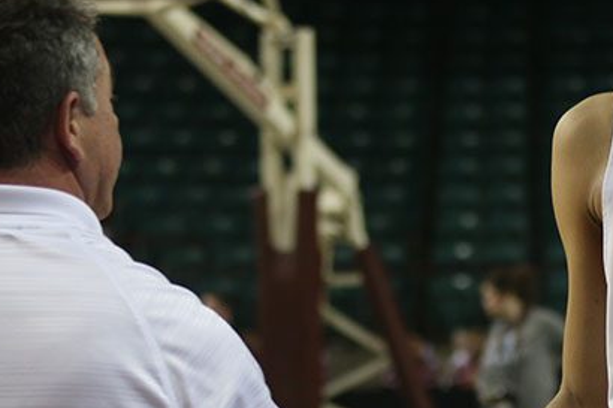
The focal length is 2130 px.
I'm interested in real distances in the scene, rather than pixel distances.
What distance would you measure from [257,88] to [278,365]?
1.48 meters

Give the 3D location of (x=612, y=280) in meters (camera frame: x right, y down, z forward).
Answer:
(0.48, 0.12, 3.32)

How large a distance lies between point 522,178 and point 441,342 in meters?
2.09

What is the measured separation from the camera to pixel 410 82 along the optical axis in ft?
68.2

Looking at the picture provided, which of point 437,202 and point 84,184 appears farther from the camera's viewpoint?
point 437,202

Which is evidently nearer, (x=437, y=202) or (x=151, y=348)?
(x=151, y=348)

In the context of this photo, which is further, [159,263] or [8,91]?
[159,263]

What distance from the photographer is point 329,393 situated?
12.6 meters

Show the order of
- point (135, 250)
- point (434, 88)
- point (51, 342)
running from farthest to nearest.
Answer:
point (434, 88), point (135, 250), point (51, 342)

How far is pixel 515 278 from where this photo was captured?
11.3 meters

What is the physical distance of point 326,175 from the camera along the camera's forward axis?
12.4 m

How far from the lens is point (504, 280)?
444 inches

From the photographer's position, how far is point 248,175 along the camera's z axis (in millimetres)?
19381

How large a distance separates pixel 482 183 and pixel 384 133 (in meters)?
1.26

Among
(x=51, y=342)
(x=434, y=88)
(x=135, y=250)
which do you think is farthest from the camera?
(x=434, y=88)

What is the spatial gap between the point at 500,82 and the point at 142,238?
173 inches

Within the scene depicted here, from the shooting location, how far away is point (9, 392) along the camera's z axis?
9.11 feet

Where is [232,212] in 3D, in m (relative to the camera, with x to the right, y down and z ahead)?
(-0.65, 0.08, 18.88)

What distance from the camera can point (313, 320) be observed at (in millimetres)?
10965

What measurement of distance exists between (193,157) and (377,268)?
8017 millimetres

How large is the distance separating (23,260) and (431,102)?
17.8m

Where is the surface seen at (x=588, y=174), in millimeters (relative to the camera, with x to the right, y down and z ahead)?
(459, -49, 3456)

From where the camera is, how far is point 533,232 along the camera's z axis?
61.1 ft
